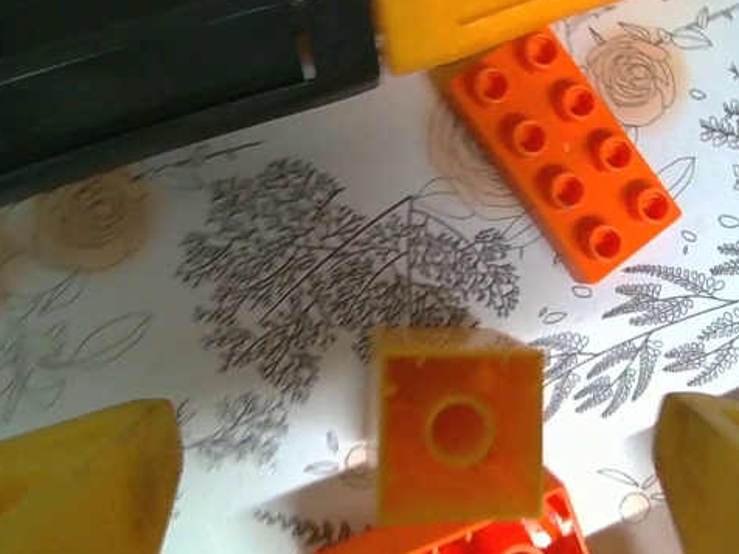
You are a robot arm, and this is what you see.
Suppose the image is mirrored top-to-bottom; is the upturned yellow-orange lego near (455, 427) then positioned lower in it than the red-orange two-by-four brick near (564, 155)?
no
In top-left-origin pixel coordinates, would checking whether the y of the upturned yellow-orange lego near (455, 427) exceeds the y of the red-orange lego near (447, 547) return true?
no
Would you need to subtract from the red-orange two-by-four brick near (564, 155)'s x-coordinate to reach the centre's x?
yes
